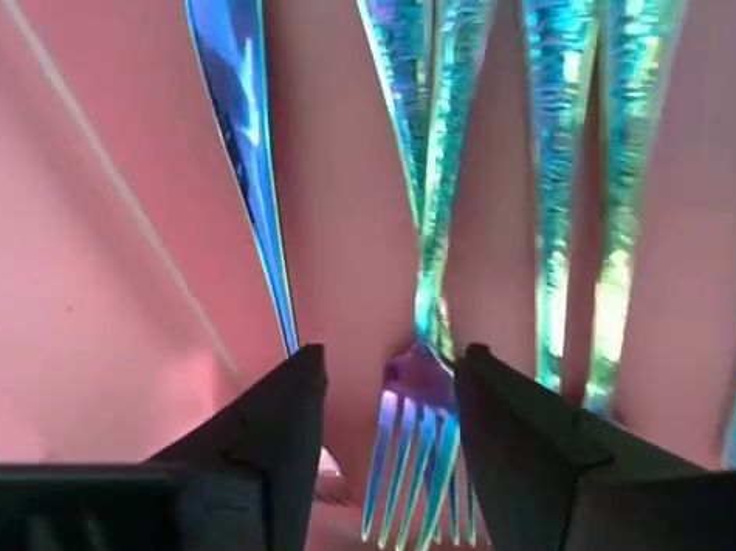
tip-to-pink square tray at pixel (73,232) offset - 9 cm left, then 2 cm up, then 4 cm forward
